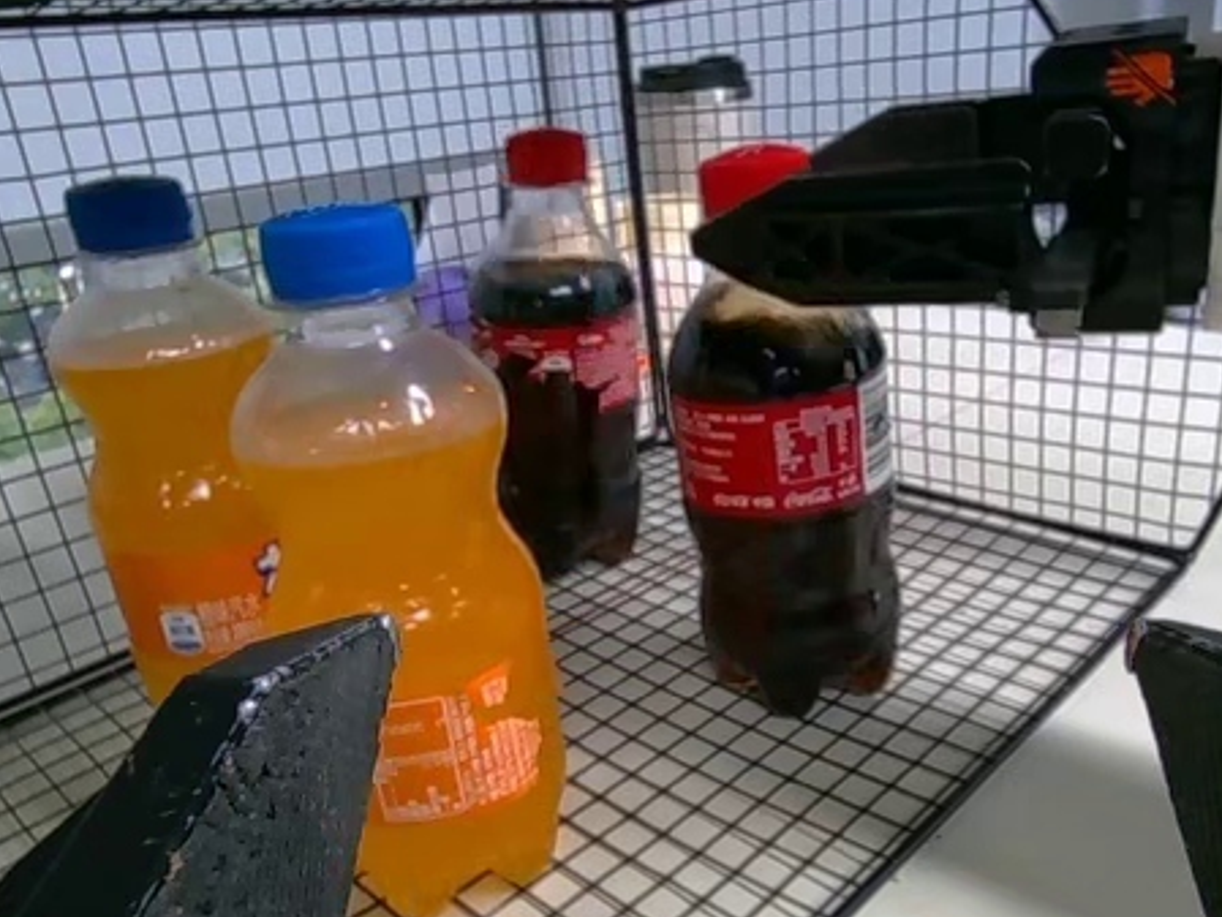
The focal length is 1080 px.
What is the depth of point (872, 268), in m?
0.217
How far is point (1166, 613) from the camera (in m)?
0.350
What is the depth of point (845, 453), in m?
0.282
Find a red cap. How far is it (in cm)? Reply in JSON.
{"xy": [744, 172], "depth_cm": 25.3}
